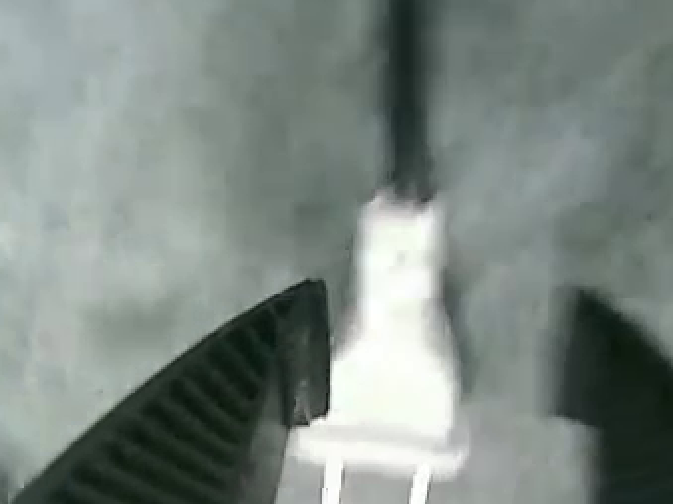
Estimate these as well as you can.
**Question:** please estimate depth for the white plug seen at [394, 358]
(A) 27.5 centimetres
(B) 39.3 centimetres
(C) 13.4 centimetres
(D) 19.2 centimetres
**Answer:** (C) 13.4 centimetres

**Question:** I'm checking: the spot at pixel [118, 6] further than 5 centimetres from the camera?
(A) No
(B) Yes
**Answer:** (B) Yes

**Question:** distance from the spot at pixel [118, 6] to the white plug seen at [394, 358]?
(A) 3.4 centimetres
(B) 11.4 centimetres
(C) 20.7 centimetres
(D) 6.2 centimetres
**Answer:** (D) 6.2 centimetres

**Question:** In this picture, how far from the camera is the spot at pixel [197, 225]?
(A) 8.4 centimetres
(B) 12.7 centimetres
**Answer:** (B) 12.7 centimetres

